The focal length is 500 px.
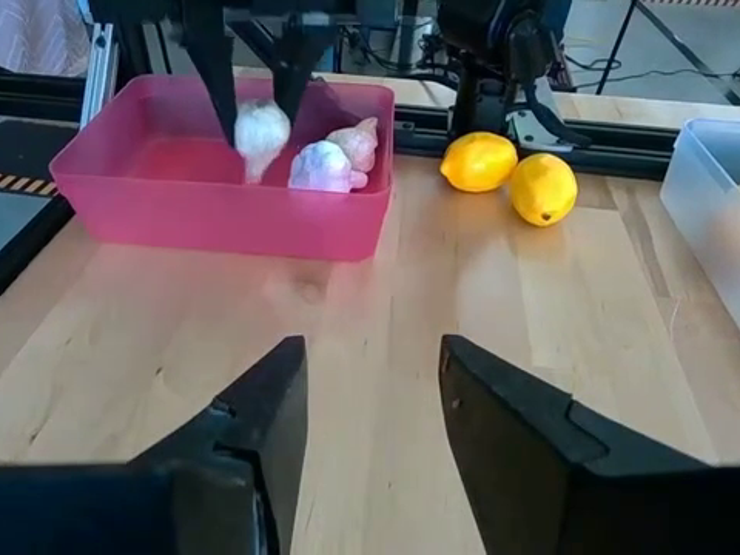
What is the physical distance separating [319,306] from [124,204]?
6.52 inches

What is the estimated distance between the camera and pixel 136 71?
476 mm

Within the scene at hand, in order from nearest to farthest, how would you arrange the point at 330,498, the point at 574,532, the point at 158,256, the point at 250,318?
the point at 574,532 → the point at 330,498 → the point at 250,318 → the point at 158,256

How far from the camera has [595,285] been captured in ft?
1.279

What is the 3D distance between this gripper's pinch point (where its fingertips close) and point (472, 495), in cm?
3.4

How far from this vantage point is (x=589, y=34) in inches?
123.43

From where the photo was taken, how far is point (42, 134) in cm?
50.7

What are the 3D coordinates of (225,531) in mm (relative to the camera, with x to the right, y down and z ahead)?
(-15, 26, 50)

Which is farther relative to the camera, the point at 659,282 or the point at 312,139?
the point at 312,139

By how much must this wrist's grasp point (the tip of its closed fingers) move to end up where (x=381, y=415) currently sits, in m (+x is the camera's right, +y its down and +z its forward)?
(0.006, 0.062, 0.184)

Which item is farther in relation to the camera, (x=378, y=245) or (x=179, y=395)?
(x=378, y=245)

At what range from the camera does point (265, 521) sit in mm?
67

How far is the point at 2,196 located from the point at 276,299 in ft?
0.944

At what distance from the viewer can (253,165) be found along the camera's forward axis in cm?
33.6

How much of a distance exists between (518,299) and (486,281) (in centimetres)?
2.7

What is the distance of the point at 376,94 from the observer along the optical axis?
0.468 metres

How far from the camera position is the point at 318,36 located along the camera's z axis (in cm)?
31.8

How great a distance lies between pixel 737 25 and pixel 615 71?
53.49 inches

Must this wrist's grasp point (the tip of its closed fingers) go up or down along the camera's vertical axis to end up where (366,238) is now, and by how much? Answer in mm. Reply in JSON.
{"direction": "up", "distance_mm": 47}

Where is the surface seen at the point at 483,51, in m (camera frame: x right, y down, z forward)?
(0.095, -0.191, 0.434)

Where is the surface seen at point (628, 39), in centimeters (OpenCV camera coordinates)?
(161.4, -150.0, 329.6)

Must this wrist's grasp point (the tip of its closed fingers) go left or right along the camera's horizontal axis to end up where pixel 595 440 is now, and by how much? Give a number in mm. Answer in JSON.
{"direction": "right", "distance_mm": 28}

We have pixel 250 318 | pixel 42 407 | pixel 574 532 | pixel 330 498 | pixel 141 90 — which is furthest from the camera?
pixel 141 90

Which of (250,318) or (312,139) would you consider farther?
(312,139)

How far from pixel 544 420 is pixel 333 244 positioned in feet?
1.026

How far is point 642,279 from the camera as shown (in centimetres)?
39.8

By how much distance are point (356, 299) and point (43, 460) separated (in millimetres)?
214
